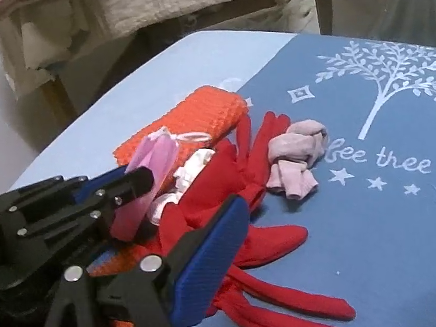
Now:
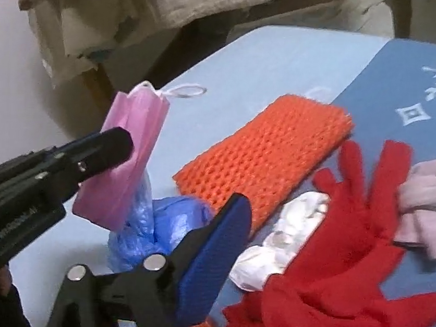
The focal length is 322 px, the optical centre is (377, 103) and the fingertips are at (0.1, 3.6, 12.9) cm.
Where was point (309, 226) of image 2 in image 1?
[197, 171]
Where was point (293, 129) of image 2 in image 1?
[202, 111]
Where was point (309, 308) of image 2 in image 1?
[191, 230]
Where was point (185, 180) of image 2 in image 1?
[122, 154]
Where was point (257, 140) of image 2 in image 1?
[174, 121]
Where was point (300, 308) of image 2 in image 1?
[184, 231]
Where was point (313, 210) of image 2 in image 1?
[202, 161]
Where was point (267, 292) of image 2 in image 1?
[163, 218]
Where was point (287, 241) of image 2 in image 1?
[183, 184]
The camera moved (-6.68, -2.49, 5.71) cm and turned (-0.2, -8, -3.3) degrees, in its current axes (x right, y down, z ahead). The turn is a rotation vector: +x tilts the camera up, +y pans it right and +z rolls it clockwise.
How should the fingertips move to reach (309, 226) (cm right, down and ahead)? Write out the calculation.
In image 1: (197, 171)
Lens distortion: noticeable, but triangulation still works here
With the camera's turn undone = (197, 171) rotated by (0.2, 8, 3.3) degrees = (249, 157)
Shift in y = 157 - 226 = -69 px
Pixels from centre = 157 - 103 = 54 px
Depth = (focal length * move down - pixels from centre * move ahead) / shift = (322 * (-2.49) - 54 * 5.71) / (-69) = (-801.78 - 308.34) / (-69) = -1110.12 / (-69) = 16.1 cm
Right of the camera: about -3.7 cm
Down from the camera: about 6.6 cm
Offset = (right, down, depth) - fingertips = (-3.7, 6.6, 16.1) - (0.1, 3.6, 12.9) = (-3.8, 3.0, 3.2) cm
Would closing now pinch that exact spot? no
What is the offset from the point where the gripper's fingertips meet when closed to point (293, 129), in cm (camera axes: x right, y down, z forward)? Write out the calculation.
In image 1: (202, 111)
Lens distortion: too large to triangulate
Estimated depth: about 26.6 cm
Right of the camera: about -7.1 cm
Down from the camera: about 2.2 cm
Offset = (right, down, depth) - fingertips = (-7.1, 2.2, 26.6) - (0.1, 3.6, 12.9) = (-7.2, -1.4, 13.7) cm
Would closing now pinch that exact spot? no
